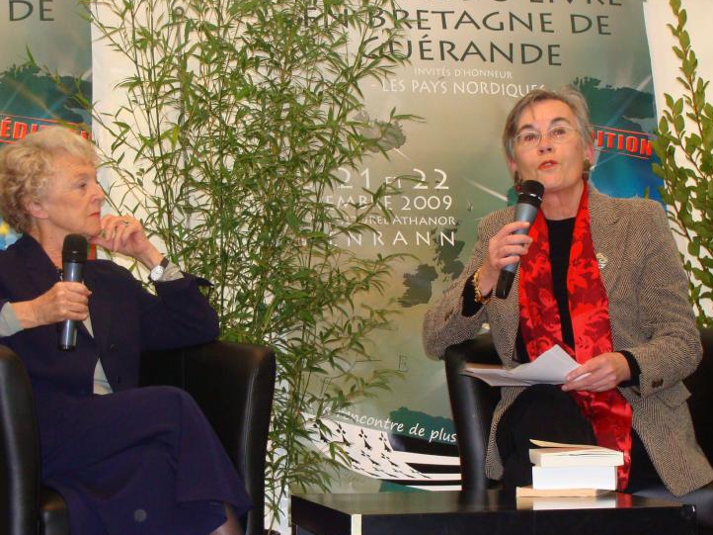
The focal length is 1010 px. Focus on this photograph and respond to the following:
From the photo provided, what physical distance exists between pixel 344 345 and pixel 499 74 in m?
1.36

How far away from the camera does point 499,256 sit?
94.0 inches

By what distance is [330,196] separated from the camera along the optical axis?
4003 mm

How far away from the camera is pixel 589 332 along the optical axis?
2.58 metres

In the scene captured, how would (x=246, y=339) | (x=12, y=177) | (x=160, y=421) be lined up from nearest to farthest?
1. (x=160, y=421)
2. (x=12, y=177)
3. (x=246, y=339)

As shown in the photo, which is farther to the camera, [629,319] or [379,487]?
[379,487]

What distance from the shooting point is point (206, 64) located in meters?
3.48

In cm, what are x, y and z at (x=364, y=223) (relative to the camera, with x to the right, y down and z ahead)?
(3, -16, 382)

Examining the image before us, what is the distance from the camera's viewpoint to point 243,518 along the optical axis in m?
2.46

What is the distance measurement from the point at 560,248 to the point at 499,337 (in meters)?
0.29

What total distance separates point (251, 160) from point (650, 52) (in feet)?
6.51

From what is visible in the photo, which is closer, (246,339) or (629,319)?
(629,319)

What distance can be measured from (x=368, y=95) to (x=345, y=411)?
4.20ft

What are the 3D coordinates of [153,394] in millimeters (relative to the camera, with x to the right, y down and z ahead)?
(-487, 304, 2412)

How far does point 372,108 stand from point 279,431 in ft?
4.63

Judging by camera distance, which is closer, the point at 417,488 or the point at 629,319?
the point at 629,319

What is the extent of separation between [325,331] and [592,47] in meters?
1.76

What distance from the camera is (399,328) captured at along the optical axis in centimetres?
403

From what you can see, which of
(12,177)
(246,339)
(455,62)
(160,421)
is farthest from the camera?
(455,62)

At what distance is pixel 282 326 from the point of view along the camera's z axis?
140 inches

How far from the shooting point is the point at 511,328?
268 centimetres

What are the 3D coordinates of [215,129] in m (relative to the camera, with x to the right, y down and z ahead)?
(-0.50, -0.49, 3.58)

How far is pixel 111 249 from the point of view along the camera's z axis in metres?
2.98
